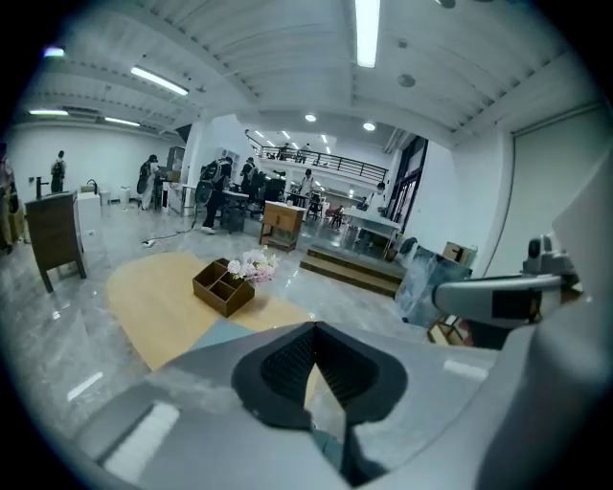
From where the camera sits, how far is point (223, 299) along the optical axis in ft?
1.539

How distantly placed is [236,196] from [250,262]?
2489 mm

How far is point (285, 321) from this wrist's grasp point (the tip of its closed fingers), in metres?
0.449

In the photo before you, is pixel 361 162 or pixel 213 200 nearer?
pixel 213 200

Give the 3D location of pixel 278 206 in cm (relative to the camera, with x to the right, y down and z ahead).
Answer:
(-48.3, -63.9, 212.1)

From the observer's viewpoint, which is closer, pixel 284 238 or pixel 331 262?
pixel 331 262

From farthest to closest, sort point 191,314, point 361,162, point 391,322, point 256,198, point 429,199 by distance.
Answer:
1. point 361,162
2. point 256,198
3. point 429,199
4. point 391,322
5. point 191,314

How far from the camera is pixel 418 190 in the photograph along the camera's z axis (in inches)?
107.69

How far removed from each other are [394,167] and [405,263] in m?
4.510

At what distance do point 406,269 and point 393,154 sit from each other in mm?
4985

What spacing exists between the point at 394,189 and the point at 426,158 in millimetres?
2668

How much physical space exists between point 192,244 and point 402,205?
537.3cm

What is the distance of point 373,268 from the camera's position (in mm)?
2116

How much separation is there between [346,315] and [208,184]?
111.82 inches

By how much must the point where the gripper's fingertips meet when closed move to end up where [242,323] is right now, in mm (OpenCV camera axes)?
(-231, 199, 313)

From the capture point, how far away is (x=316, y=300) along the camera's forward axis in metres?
1.382

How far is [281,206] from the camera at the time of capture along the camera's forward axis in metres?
2.111

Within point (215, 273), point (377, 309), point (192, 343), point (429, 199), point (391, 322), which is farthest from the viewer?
point (429, 199)

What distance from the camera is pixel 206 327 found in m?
0.356

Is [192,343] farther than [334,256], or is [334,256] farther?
[334,256]

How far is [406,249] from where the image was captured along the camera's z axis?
2188mm

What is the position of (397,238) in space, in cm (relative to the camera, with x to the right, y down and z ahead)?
(193.0, -20.7, 289.3)

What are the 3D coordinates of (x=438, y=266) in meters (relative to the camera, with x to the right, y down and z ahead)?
(1.174, 0.169, 1.067)

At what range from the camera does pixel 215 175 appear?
6.753ft

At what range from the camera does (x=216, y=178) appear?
208.8 cm

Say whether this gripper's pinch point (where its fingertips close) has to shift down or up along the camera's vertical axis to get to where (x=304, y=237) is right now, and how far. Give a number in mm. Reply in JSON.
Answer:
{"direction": "up", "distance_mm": 240}

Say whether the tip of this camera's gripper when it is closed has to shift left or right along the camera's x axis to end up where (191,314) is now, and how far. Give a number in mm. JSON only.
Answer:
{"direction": "left", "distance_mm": 404}
